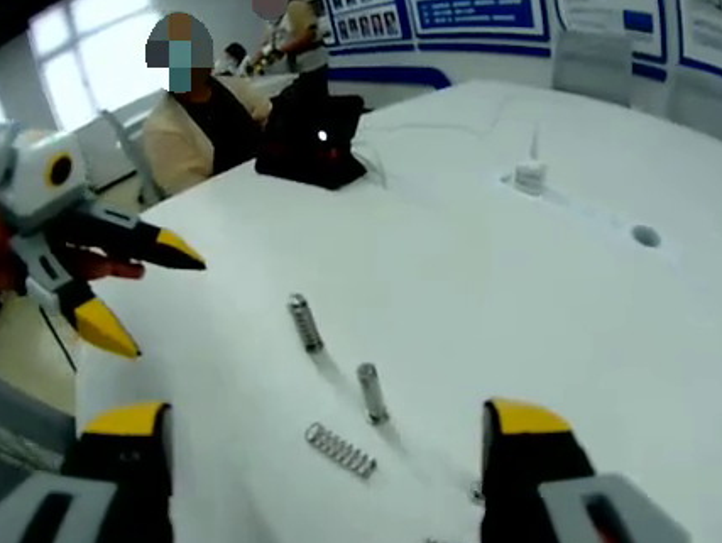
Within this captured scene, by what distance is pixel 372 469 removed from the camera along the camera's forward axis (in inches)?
7.95

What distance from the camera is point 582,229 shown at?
0.34 m

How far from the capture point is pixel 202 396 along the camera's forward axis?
263 mm

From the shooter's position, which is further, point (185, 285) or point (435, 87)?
point (435, 87)

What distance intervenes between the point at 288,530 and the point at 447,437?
4.60 inches

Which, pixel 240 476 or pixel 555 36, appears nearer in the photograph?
pixel 240 476

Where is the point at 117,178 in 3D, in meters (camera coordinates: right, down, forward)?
(-2.970, -1.093, 3.493)

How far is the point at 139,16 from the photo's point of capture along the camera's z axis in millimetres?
2711

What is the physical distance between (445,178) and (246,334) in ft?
1.11

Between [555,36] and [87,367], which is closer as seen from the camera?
[87,367]

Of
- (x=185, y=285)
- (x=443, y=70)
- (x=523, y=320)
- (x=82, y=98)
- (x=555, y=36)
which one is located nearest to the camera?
(x=523, y=320)

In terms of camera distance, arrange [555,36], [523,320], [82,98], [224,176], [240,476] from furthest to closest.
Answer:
[82,98], [555,36], [224,176], [523,320], [240,476]

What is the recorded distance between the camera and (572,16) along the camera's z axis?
1323 mm

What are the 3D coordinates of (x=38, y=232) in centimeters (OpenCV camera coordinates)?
(-23.1, -2.2, 17.6)

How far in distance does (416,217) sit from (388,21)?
113.27 inches

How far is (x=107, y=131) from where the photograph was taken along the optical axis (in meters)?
3.15

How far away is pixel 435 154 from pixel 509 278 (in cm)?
31.3

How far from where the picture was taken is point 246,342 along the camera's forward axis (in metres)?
0.31

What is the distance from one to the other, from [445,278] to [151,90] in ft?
14.47

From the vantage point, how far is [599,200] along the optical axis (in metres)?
0.38

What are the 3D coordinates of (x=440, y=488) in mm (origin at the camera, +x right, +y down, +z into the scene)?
(51, 133, 185)

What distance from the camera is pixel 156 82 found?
323.1cm

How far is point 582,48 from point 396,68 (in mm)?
1824
